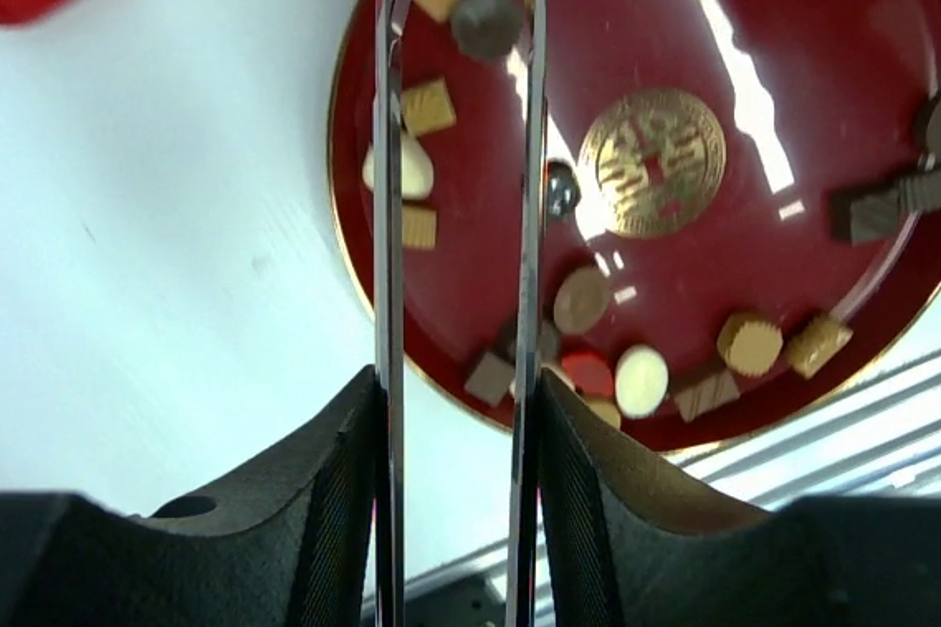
[request] If the camera pans steadily, which direction, left or right, makes the gold emblem drop out of view soonest?
[reply] left
[request] Taking leftward in the camera view as positive, is the sideways position of the gold emblem minus that of the gripper positive or negative?
[reply] negative
